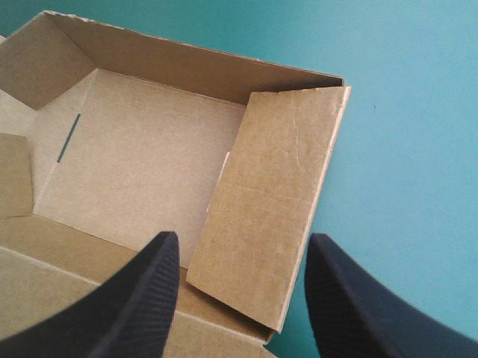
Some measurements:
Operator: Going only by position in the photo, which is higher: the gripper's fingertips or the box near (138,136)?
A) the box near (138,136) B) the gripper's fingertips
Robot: A) the box near (138,136)
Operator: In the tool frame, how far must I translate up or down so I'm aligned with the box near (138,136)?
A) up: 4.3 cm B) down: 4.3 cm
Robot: B) down: 4.3 cm
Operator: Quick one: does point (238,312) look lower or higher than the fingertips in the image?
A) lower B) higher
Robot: A) lower
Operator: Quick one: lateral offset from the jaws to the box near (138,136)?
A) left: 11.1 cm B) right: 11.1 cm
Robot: A) left: 11.1 cm
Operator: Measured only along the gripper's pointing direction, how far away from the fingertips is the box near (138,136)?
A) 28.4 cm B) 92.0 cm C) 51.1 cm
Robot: A) 28.4 cm
